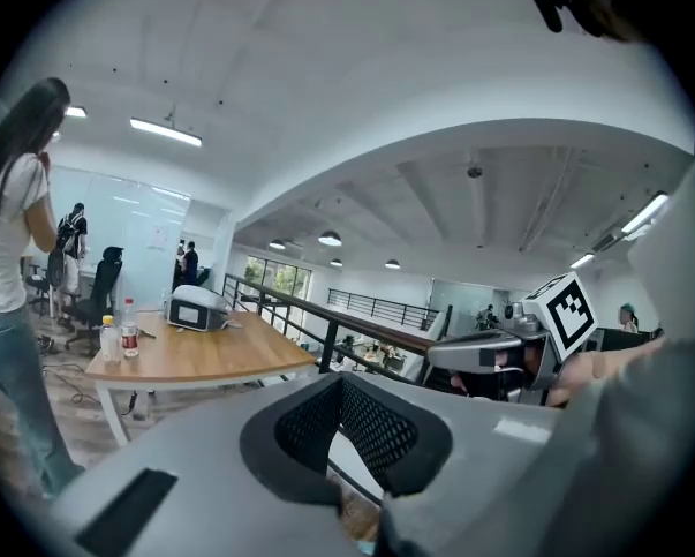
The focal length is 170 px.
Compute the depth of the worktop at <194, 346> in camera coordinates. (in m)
0.64 m.
